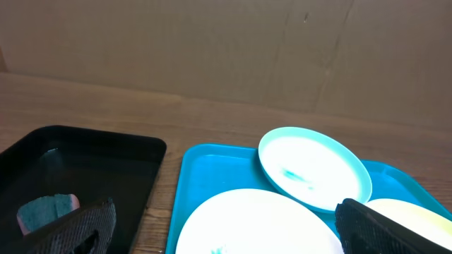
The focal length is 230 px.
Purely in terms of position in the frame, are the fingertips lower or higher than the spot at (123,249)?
In the frame, the fingertips appear higher than the spot at (123,249).
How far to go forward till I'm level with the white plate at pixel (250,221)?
Counting only the direction the gripper points, the white plate at pixel (250,221) is ahead of the jaw tips by 139 millimeters.
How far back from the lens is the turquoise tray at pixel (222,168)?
The distance between the lens and the turquoise tray at pixel (222,168) is 375 millimeters.
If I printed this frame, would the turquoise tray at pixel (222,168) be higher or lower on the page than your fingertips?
The turquoise tray at pixel (222,168) is higher in the frame.
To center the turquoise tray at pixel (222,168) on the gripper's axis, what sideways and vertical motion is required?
The in-plane displacement from the gripper axis to the turquoise tray at pixel (222,168) amounts to 8 millimeters left and 152 millimeters down.
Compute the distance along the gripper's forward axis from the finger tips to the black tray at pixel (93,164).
Along the gripper's pointing direction, the black tray at pixel (93,164) lies ahead of the fingertips by 204 millimeters.
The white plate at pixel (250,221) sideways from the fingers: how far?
The TCP must translate sideways to align with the white plate at pixel (250,221), by 30 millimeters right.
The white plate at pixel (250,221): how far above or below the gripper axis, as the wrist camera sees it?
According to the wrist camera, the white plate at pixel (250,221) sits relative to the claw's center line at 163 millimeters down.
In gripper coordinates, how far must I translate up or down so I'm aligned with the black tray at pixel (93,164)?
The gripper's vertical error to the black tray at pixel (93,164), expressed in its own frame, is 122 millimeters down.
